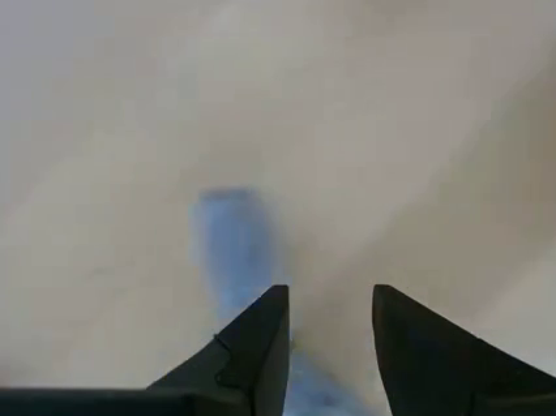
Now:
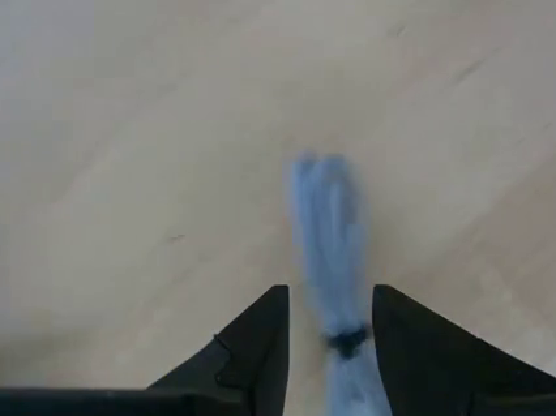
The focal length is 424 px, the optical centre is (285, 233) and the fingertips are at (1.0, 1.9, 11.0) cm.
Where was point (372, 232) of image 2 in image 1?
[283, 255]
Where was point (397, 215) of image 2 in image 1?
[304, 239]
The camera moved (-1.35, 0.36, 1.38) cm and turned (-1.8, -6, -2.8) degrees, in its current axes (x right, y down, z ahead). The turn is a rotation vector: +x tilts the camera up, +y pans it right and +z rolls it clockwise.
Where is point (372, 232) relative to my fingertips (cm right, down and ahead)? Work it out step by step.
Same point in image 1: (283, 255)
Lens distortion: small
Corrected for the turn = (283, 255) rotated by (1.8, 6, 2.8) degrees = (327, 243)
Disparity in x = 327 - 372 = -45 px
Pixels from centre = 327 - 285 = 42 px
Depth = (focal length * move right - pixels from centre * move ahead) / disparity = (424 * (-1.35) - 42 * 1.38) / (-45) = (-572.4 - 57.96) / (-45) = -630.36 / (-45) = 14.0 cm
Right of the camera = (x - centre x) * depth / focal length = (372 - 285) * 14.0 / 424 = 2.9 cm
Down from the camera = (y - centre y) * depth / focal length = (232 - 233) * 14.0 / 424 = 0.0 cm
From the fingertips = (right, down, depth) - fingertips = (2.9, 0.0, 14.0) - (1.0, 1.9, 11.0) = (1.9, -1.9, 3.0) cm
Would the fingertips close on that exact spot? no
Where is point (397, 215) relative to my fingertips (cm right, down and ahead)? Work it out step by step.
Same point in image 1: (304, 239)
Lens distortion: small
Corrected for the turn = (304, 239) rotated by (1.8, 6, 2.8) degrees = (349, 228)
Disparity in x = 349 - 397 = -48 px
Pixels from centre = 349 - 285 = 64 px
Depth = (focal length * move right - pixels from centre * move ahead) / disparity = (424 * (-1.35) - 64 * 1.38) / (-48) = (-572.4 - 88.32) / (-48) = -660.72 / (-48) = 13.8 cm
Right of the camera = (x - centre x) * depth / focal length = (397 - 285) * 13.8 / 424 = 3.6 cm
Down from the camera = (y - centre y) * depth / focal length = (215 - 233) * 13.8 / 424 = -0.6 cm
From the fingertips = (right, down, depth) - fingertips = (3.6, -0.6, 13.8) - (1.0, 1.9, 11.0) = (2.6, -2.5, 2.8) cm
Would the fingertips close on that exact spot? no
